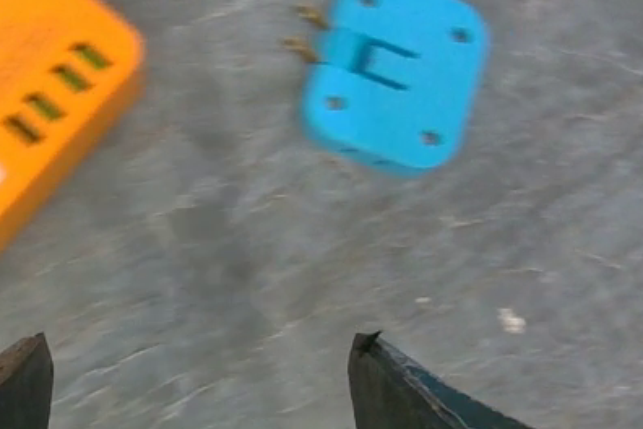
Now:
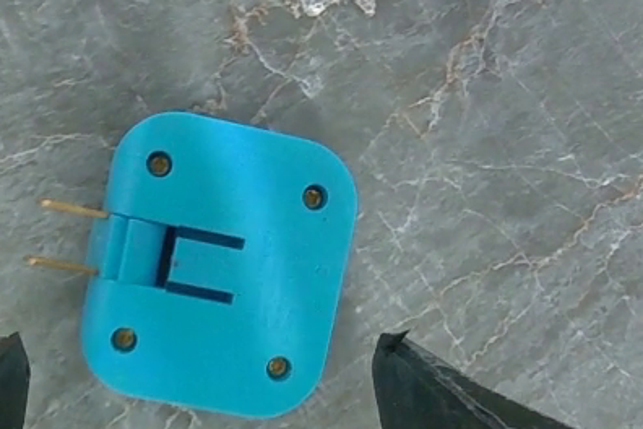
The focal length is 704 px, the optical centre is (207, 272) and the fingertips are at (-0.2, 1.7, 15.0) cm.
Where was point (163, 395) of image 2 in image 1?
[357, 141]
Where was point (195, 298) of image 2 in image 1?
[382, 84]
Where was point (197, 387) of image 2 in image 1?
[379, 140]
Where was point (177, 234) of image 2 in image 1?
[374, 44]
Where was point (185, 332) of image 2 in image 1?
[374, 104]
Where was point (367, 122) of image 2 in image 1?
[490, 12]
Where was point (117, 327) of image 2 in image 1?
[330, 95]
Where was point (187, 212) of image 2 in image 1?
[382, 31]
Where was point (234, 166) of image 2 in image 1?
[414, 9]
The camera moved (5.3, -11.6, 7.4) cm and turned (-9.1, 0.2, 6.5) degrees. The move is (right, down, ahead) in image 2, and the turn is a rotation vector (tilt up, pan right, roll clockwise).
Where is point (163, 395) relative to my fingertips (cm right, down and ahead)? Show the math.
Same point in image 1: (357, 141)
Lens distortion: small
With the camera's turn undone = (357, 141) rotated by (9.1, -0.2, -6.5) degrees = (338, 4)
Disparity in y = 4 - 395 = -391 px
Pixels from centre = 4 - 272 = -268 px
Depth = (focal length * move down - pixels from centre * move ahead) / disparity = (704 * (-11.6) - (-268) * 7.4) / (-391) = (-8166.4 - (-1983.2)) / (-391) = -6183.2 / (-391) = 15.8 cm
Right of the camera = (x - centre x) * depth / focal length = (163 - 207) * 15.8 / 704 = -1.0 cm
Down from the camera = (y - centre y) * depth / focal length = (395 - 272) * 15.8 / 704 = 2.8 cm
Offset = (right, down, depth) - fingertips = (-1.0, 2.8, 15.8) - (-0.2, 1.7, 15.0) = (-0.8, 1.1, 0.8) cm
Between the fingers? maybe
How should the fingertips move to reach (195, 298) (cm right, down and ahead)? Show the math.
Same point in image 1: (382, 84)
Lens distortion: small
With the camera's turn undone = (382, 84) rotated by (9.1, -0.2, -6.5) degrees = (360, -62)
Disparity in y = -62 - 298 = -360 px
Pixels from centre = -62 - 272 = -334 px
Depth = (focal length * move down - pixels from centre * move ahead) / disparity = (704 * (-11.6) - (-334) * 7.4) / (-360) = (-8166.4 - (-2471.6)) / (-360) = -5694.8 / (-360) = 15.8 cm
Right of the camera = (x - centre x) * depth / focal length = (195 - 207) * 15.8 / 704 = -0.3 cm
Down from the camera = (y - centre y) * depth / focal length = (298 - 272) * 15.8 / 704 = 0.6 cm
Offset = (right, down, depth) - fingertips = (-0.3, 0.6, 15.8) - (-0.2, 1.7, 15.0) = (-0.1, -1.1, 0.8) cm
Between the fingers? maybe
